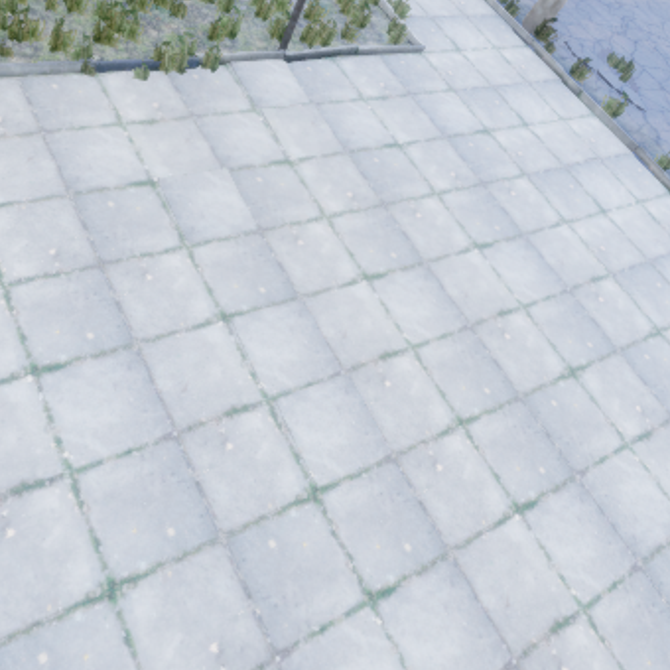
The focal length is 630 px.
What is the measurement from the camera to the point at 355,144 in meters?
9.08

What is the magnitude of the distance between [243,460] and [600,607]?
3773mm

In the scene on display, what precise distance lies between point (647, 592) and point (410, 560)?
8.70 ft

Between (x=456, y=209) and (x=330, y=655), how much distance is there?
19.9 ft

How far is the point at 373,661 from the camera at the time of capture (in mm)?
5521

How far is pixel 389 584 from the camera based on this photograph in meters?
5.92

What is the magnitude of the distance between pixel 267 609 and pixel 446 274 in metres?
4.74

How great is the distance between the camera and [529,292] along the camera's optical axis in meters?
8.85

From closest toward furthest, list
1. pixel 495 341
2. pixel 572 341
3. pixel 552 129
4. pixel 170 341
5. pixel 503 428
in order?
1. pixel 170 341
2. pixel 503 428
3. pixel 495 341
4. pixel 572 341
5. pixel 552 129

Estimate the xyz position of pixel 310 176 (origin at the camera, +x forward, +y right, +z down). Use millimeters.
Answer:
(8345, -376, -2148)

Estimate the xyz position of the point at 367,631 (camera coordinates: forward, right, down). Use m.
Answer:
(5.62, 0.22, 2.49)

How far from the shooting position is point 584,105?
1245 centimetres

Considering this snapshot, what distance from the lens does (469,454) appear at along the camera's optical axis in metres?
7.05

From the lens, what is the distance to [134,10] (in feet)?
26.4

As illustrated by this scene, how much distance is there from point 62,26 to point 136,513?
19.9 feet

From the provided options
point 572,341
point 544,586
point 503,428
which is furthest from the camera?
point 572,341

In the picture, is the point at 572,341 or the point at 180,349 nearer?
the point at 180,349

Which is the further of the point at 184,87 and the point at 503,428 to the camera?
the point at 184,87

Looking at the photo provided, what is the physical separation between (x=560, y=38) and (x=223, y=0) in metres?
7.82

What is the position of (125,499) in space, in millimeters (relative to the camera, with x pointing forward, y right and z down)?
(5267, -1813, 1386)

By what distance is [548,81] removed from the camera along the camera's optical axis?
12.4 metres

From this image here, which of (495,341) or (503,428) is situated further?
(495,341)

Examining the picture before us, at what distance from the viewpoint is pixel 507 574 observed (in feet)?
21.3
